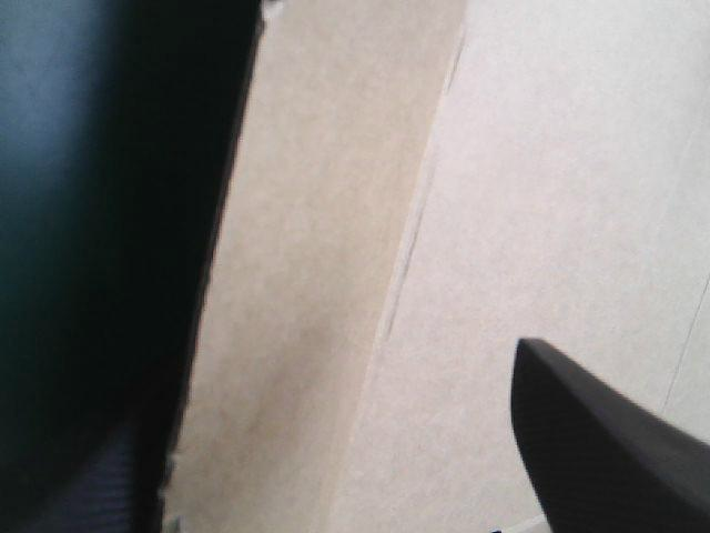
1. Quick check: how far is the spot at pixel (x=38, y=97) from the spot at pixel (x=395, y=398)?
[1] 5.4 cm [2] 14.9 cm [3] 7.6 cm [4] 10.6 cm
[2]
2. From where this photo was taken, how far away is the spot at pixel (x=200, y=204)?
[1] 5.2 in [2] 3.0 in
[1]
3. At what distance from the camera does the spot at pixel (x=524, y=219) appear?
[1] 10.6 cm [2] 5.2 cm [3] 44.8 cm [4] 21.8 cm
[4]
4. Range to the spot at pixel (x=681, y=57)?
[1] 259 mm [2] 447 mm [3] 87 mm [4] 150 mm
[1]
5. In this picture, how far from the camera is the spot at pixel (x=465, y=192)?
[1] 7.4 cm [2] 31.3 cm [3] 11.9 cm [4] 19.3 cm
[4]
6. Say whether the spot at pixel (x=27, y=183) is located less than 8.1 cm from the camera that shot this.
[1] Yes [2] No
[2]
